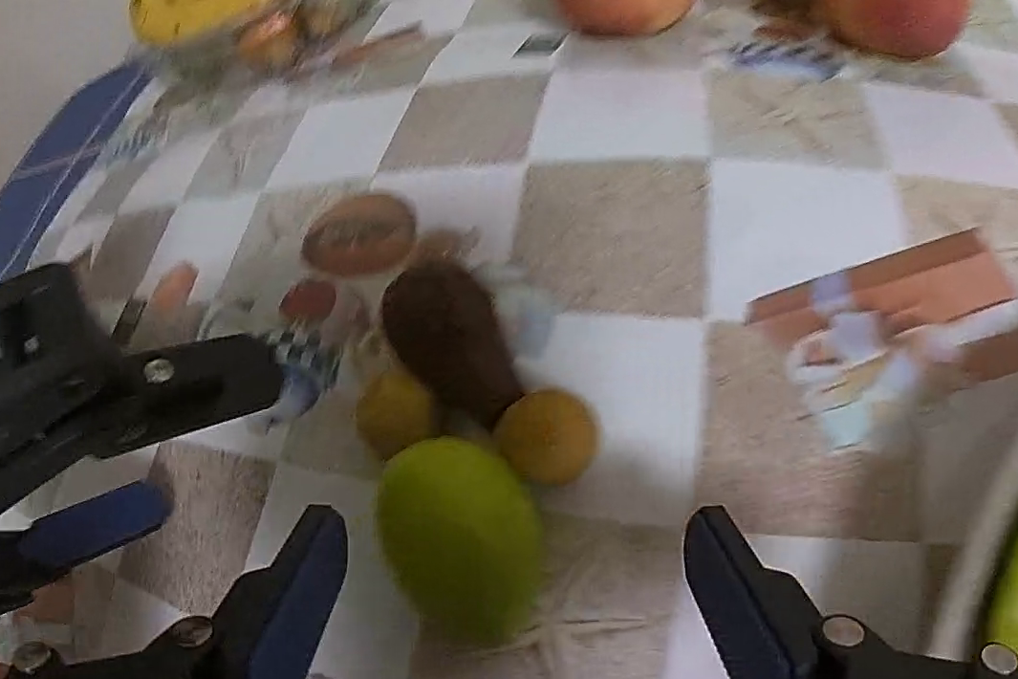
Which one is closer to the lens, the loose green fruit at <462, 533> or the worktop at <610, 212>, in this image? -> the loose green fruit
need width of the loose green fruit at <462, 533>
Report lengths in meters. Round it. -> 0.04 meters
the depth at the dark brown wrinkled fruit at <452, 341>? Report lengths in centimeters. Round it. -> 16 centimeters
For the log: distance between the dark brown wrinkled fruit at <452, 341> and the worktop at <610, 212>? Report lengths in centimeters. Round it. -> 7 centimeters
